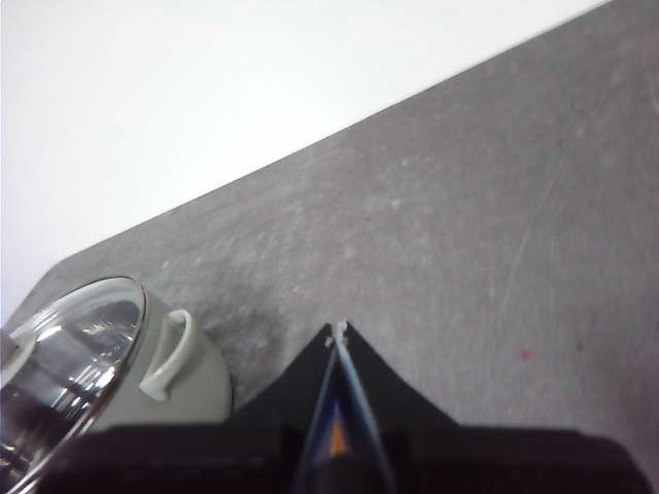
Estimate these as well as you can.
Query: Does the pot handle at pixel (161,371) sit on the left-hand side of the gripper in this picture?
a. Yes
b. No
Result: a.
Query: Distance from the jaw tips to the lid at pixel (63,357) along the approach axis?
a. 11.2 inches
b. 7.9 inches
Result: a.
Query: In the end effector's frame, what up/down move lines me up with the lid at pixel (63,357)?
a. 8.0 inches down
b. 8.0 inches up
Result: a.
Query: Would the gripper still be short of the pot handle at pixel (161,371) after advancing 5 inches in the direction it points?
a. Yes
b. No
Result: a.
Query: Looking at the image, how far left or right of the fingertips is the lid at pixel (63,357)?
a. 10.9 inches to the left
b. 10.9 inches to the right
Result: a.
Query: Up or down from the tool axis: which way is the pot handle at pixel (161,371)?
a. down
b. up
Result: a.
